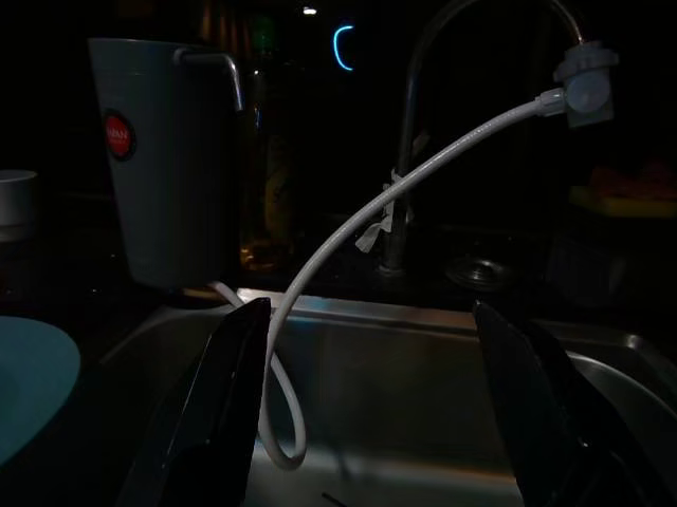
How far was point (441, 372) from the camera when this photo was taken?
0.437 metres

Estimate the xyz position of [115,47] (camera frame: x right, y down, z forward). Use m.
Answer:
(-0.186, -0.167, 0.359)

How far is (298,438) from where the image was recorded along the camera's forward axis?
39.6 cm

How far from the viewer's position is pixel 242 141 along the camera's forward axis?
0.437 m

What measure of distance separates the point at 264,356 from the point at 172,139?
1.111 feet

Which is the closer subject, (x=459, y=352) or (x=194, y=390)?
(x=194, y=390)

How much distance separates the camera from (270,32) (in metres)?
0.432

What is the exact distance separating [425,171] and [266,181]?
0.181 m

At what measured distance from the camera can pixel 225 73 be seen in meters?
0.397

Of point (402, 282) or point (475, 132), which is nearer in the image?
point (475, 132)

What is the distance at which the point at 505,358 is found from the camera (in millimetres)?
93

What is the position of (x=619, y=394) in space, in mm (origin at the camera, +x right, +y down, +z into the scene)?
(260, 137, 393)

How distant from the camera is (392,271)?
19.20 inches

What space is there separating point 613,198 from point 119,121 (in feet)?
1.508

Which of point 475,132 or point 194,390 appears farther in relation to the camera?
point 475,132

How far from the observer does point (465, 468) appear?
1.514 feet

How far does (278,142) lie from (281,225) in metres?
0.093

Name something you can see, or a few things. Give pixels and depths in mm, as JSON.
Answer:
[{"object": "faucet", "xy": [408, 118], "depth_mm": 432}]
